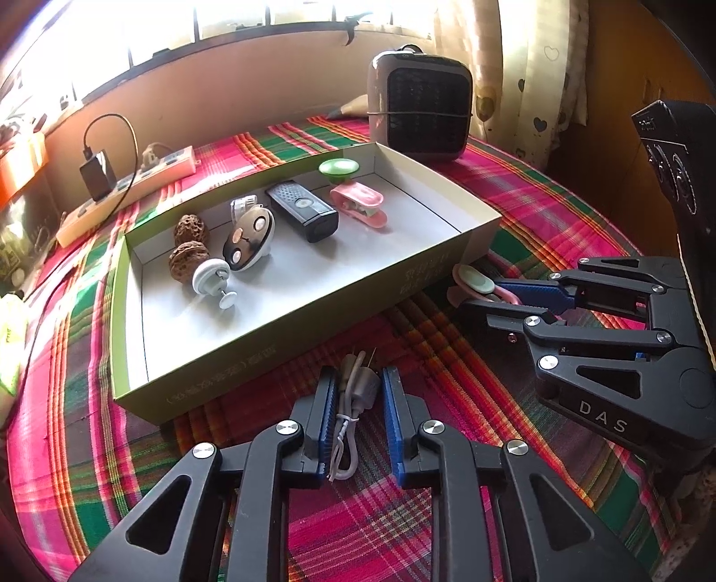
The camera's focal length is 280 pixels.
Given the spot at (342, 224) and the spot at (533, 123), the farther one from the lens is the spot at (533, 123).
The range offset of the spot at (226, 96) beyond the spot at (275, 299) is 0.213 m.
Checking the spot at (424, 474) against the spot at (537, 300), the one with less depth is the spot at (424, 474).
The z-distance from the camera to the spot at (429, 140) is 0.253 m.
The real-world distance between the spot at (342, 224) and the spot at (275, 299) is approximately 0.080 m.
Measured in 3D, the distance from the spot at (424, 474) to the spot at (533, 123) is 0.949 m.
